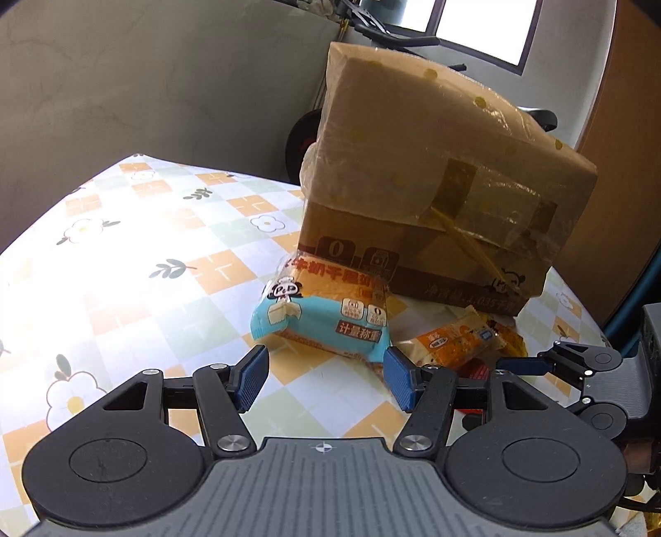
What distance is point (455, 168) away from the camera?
0.244 m

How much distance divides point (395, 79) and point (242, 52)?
46.73 inches

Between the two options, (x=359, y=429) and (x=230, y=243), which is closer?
(x=359, y=429)

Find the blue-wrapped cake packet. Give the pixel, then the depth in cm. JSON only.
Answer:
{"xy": [322, 317], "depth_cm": 24.2}

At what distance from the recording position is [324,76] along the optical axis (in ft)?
4.605

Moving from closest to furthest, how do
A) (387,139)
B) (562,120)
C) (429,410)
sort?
(429,410) → (387,139) → (562,120)

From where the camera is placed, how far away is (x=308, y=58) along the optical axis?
1.264m

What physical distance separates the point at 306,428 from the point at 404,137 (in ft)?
0.770

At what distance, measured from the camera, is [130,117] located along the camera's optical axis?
838 millimetres

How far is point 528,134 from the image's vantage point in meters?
0.212

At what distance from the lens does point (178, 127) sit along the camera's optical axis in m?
1.022

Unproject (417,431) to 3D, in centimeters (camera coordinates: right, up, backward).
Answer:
(2.2, -3.6, -6.6)

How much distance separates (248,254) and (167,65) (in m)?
0.985

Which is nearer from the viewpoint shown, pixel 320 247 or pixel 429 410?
pixel 429 410

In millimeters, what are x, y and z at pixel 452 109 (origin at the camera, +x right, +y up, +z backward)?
(105, 137, -211)

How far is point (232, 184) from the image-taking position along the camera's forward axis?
0.497m

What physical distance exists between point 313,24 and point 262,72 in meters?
0.392

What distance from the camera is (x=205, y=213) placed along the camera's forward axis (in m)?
0.402
